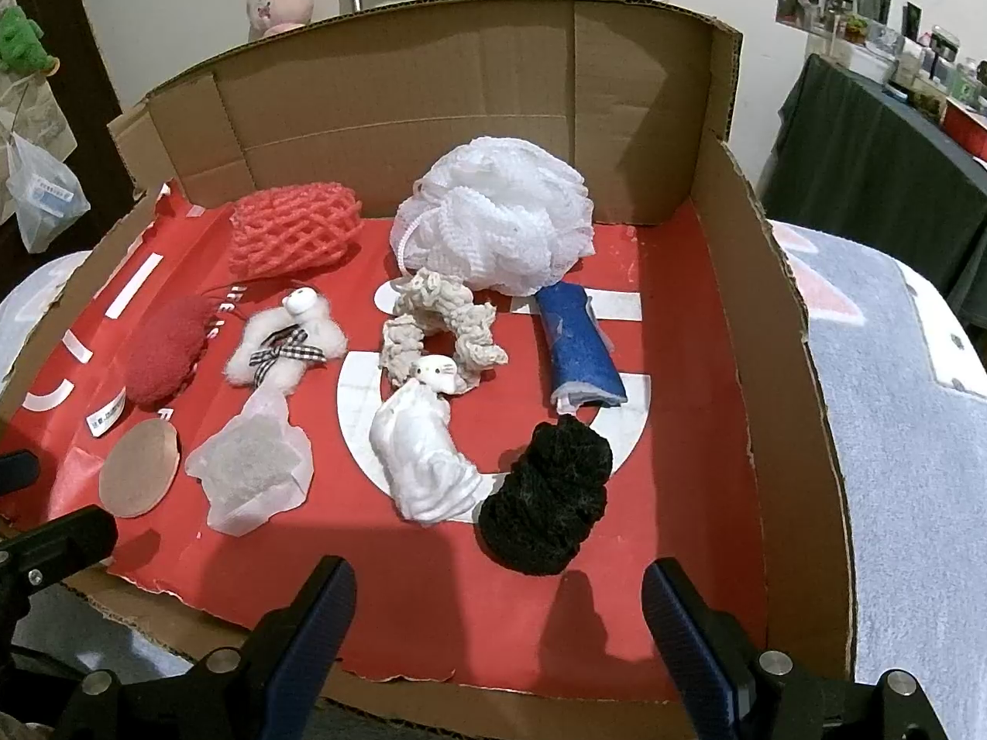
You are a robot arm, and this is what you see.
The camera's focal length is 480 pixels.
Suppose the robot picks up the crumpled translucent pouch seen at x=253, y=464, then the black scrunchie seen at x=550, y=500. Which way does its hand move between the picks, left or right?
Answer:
right
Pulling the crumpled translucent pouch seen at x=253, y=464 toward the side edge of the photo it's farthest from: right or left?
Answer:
right
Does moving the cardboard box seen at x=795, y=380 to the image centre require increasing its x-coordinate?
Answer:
no
